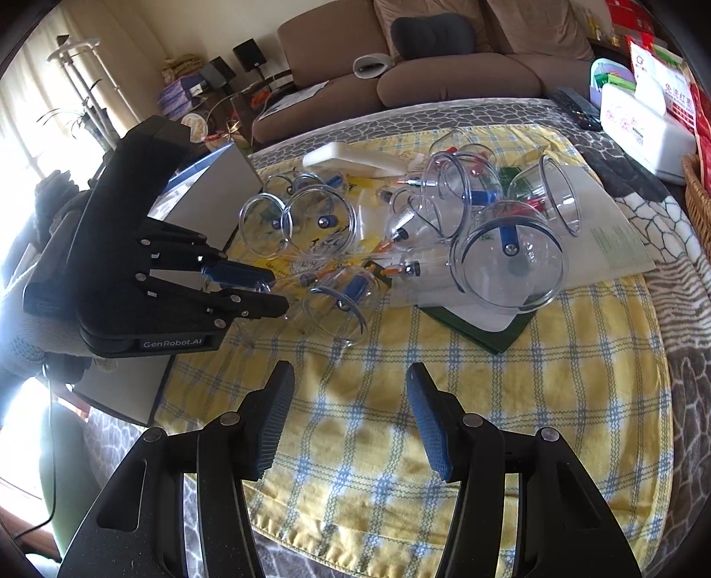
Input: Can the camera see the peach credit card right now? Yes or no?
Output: No
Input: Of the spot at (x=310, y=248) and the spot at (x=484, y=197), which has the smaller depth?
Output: spot at (x=484, y=197)
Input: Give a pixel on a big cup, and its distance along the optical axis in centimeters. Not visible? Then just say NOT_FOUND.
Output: (x=507, y=258), 17 cm
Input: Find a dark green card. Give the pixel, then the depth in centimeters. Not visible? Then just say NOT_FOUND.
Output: (x=497, y=343), 16 cm
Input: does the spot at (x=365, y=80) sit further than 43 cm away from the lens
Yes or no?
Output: Yes
